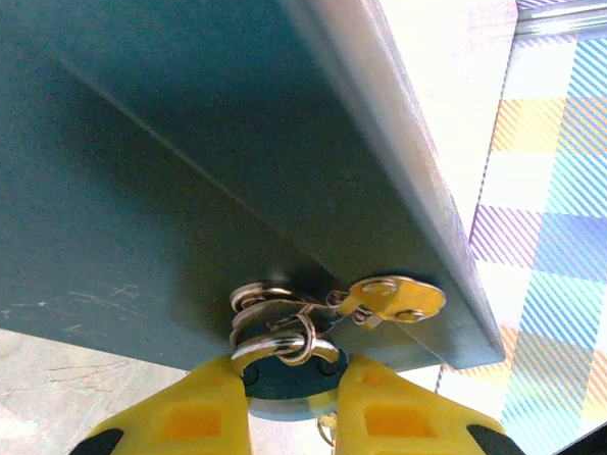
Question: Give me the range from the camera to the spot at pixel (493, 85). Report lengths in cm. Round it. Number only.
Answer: 55

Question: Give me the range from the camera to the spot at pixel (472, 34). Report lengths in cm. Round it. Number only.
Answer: 45

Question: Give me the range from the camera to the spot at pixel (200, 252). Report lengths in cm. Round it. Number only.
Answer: 7

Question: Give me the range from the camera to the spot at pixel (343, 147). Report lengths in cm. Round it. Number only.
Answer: 4

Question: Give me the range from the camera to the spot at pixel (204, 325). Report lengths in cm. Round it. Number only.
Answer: 10

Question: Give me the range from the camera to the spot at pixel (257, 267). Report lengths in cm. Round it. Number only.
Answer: 7

